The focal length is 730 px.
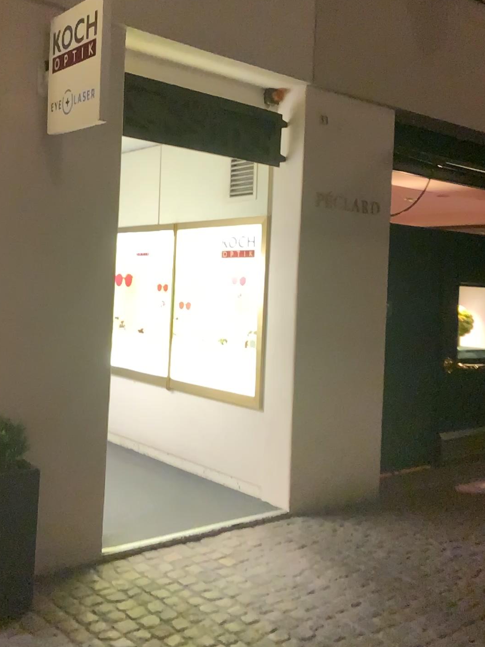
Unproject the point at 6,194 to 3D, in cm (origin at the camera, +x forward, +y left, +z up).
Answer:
(379, 124, 68)

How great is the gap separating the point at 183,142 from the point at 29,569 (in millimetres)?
2702

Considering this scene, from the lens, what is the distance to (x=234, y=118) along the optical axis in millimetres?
4873

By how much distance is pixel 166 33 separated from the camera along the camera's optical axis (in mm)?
4286

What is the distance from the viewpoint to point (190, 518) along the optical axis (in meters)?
4.88

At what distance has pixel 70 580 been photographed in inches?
158

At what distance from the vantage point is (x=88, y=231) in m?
4.10

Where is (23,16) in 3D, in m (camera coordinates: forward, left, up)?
(3.74, 1.16, 1.62)

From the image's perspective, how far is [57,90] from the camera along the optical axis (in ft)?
11.6

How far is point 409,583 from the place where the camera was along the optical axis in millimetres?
4204

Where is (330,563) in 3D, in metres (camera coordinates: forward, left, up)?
(4.42, -0.52, -1.41)

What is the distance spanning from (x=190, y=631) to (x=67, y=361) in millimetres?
1546

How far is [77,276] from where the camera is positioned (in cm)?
409

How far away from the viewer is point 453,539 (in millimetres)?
4891
